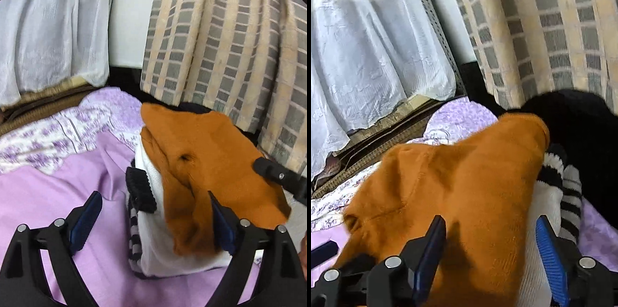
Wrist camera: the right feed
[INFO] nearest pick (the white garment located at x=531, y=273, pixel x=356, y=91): the white garment located at x=531, y=273
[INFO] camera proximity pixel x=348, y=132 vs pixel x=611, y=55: pixel x=611, y=55
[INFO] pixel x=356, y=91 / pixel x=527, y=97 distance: 59.1 cm
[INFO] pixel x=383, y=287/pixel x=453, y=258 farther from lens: pixel x=453, y=258
